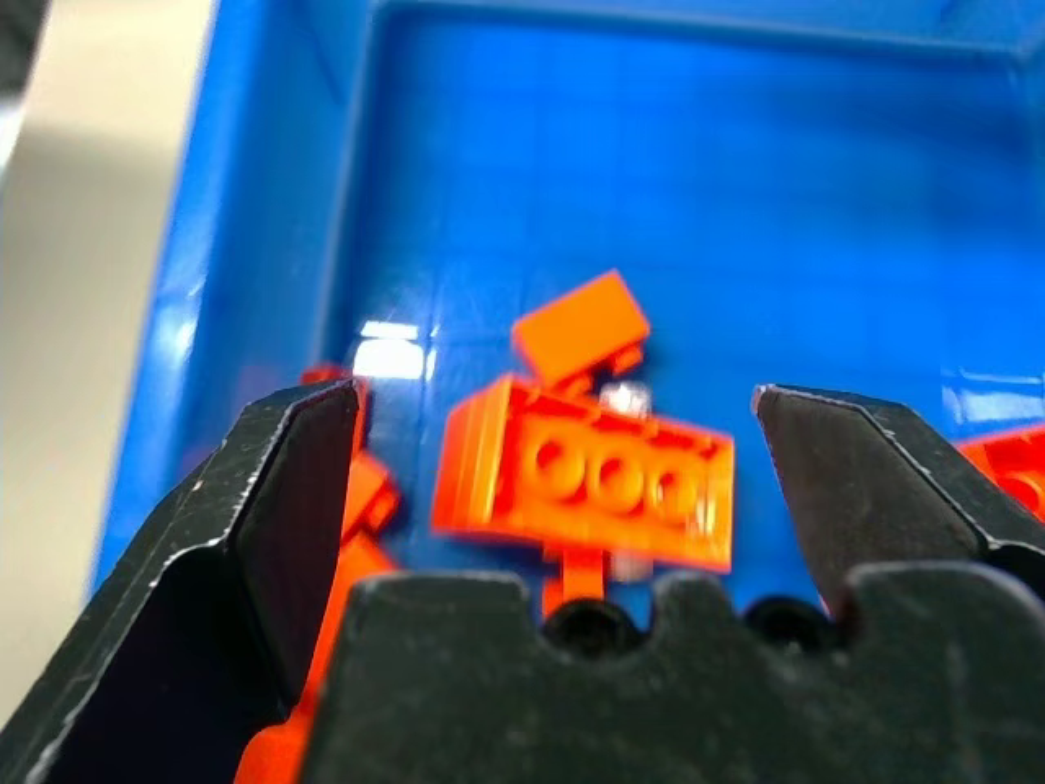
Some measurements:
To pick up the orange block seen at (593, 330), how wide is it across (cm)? 1.9 cm
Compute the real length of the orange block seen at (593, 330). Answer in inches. 1.2 in
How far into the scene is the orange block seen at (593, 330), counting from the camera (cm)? 15.5 cm
